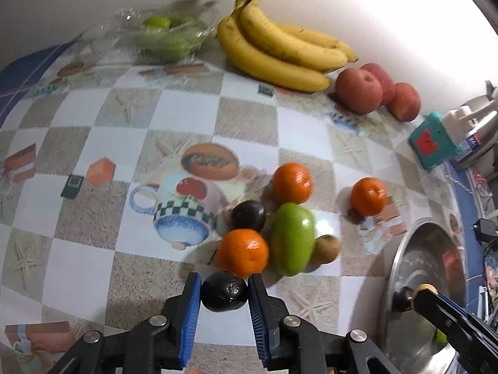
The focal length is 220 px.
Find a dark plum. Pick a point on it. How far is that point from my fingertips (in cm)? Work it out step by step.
Where the fingertips would meet: at (221, 278), depth ≈ 13.1 cm
Dark plum: at (224, 292), depth ≈ 11.1 cm
Ahead = object depth − fingertip depth = 11.1 − 13.1 = -2.0 cm
Right of the fingertips ≈ 0.2 cm
Down from the fingertips ≈ 0.3 cm
Straight-line distance = √(ahead² + right² + down²) = √((-2.0)² + 0.2² + 0.3²) = 2.0 cm
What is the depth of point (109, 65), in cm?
23.6
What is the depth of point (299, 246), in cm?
15.3
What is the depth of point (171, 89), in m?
0.223
